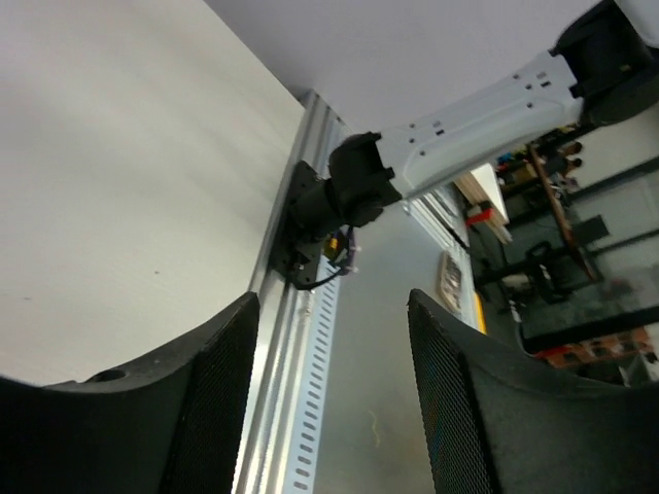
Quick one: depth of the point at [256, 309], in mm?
143 millimetres
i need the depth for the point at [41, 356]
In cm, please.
26.3 centimetres
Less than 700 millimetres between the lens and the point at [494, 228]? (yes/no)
no
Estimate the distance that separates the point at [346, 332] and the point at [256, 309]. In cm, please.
40.1 centimetres
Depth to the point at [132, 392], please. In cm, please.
6.3 centimetres
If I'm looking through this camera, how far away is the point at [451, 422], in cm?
8.9 centimetres
